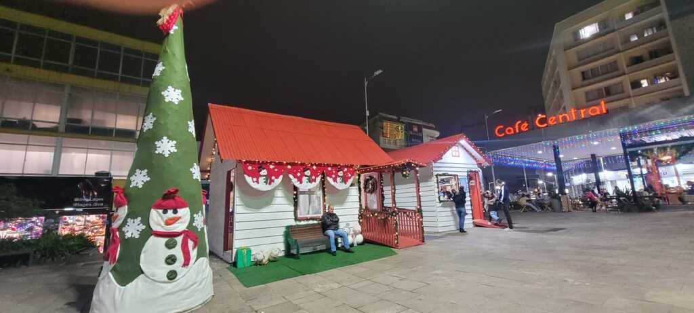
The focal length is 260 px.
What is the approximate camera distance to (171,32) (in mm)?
5141

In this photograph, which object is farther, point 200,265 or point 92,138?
point 92,138

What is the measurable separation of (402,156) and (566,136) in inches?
411

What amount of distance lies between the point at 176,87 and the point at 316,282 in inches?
187

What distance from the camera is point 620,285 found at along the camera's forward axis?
13.8ft

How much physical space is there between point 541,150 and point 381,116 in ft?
66.7

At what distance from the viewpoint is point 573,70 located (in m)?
35.4

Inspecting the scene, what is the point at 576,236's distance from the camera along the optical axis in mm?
8625

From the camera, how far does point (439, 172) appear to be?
12.0m

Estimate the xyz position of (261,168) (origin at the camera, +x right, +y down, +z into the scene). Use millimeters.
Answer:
(-2479, 353, 7543)

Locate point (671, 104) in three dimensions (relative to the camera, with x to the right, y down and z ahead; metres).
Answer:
(16.05, -2.55, 12.91)

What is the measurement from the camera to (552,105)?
1861 inches

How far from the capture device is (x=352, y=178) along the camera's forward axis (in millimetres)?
9422

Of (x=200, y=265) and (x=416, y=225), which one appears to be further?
(x=416, y=225)

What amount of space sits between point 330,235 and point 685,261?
783 centimetres

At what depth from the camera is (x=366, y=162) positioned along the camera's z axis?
998 centimetres

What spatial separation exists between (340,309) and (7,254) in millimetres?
11182

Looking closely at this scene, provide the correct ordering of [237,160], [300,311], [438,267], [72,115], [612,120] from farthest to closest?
[72,115] > [612,120] > [237,160] > [438,267] > [300,311]

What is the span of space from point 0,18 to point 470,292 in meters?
28.1

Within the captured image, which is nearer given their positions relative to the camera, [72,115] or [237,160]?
[237,160]

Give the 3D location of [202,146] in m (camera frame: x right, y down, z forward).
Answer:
(-5.72, -0.38, 10.31)

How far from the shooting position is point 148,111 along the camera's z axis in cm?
482

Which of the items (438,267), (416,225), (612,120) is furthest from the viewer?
(612,120)
